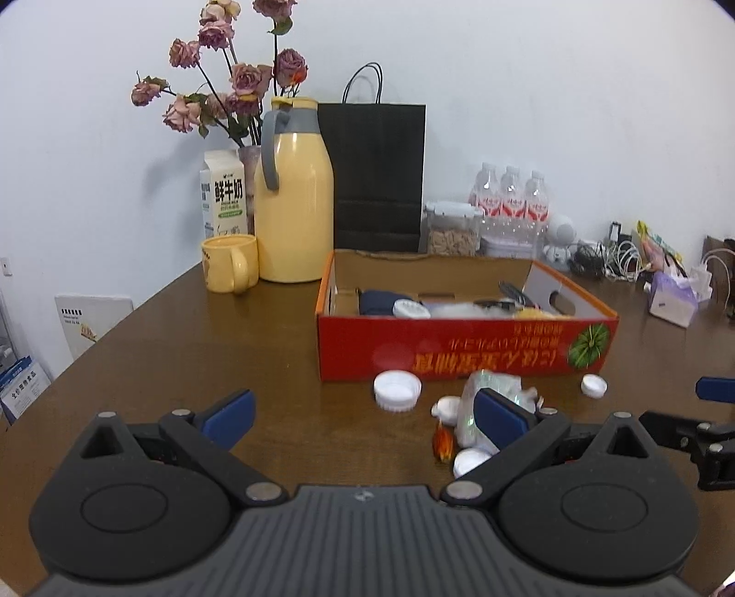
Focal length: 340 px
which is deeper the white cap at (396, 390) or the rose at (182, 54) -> The more distant is the rose.
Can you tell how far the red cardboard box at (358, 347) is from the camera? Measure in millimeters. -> I'd say 300 millimeters.
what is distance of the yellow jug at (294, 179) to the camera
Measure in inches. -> The yellow jug at (294, 179) sits about 19.8 inches away.
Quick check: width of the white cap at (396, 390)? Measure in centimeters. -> 4.0 centimeters, roughly.
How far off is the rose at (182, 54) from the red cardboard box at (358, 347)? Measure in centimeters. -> It comes to 62.7 centimeters.
